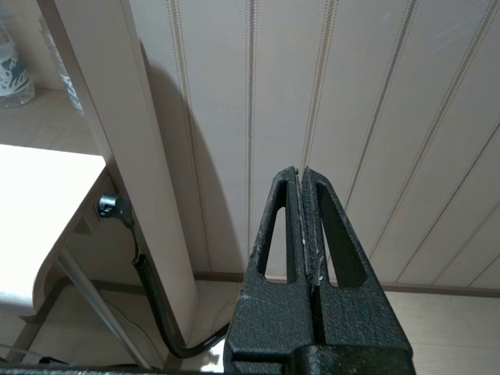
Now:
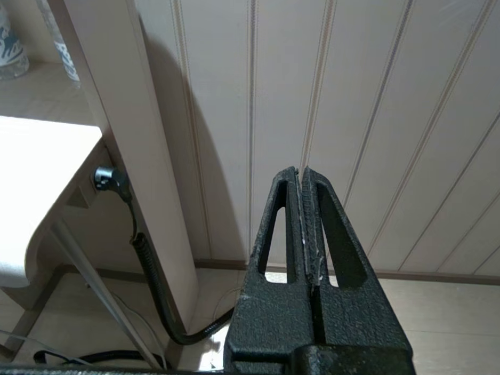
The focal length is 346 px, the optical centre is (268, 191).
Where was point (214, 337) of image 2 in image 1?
[213, 350]
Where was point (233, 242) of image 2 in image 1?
[232, 255]
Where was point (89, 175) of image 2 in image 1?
[93, 203]
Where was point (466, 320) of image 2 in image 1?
[462, 332]
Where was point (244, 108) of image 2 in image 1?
[243, 130]
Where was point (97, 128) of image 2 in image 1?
[101, 158]
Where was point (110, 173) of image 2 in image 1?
[114, 201]
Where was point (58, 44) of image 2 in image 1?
[63, 76]
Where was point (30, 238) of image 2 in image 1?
[38, 270]
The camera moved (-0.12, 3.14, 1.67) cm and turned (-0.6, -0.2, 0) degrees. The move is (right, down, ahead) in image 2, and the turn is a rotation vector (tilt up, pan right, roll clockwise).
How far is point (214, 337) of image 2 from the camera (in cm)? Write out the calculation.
Same point in image 1: (213, 350)
Lens distortion: small
Corrected for the turn = (213, 350) rotated by (0.6, 0.2, 0) degrees = (214, 346)
Shift in y = 346 - 337 = 9 px, too small to triangulate
Depth: about 103.0 cm
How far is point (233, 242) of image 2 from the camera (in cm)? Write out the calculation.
Same point in image 1: (232, 255)
Lens distortion: small
Corrected for the turn = (232, 255) rotated by (0.6, 0.2, 0) degrees = (233, 251)
Shift in y = 251 - 242 = 9 px, too small to triangulate
Depth: about 100.9 cm
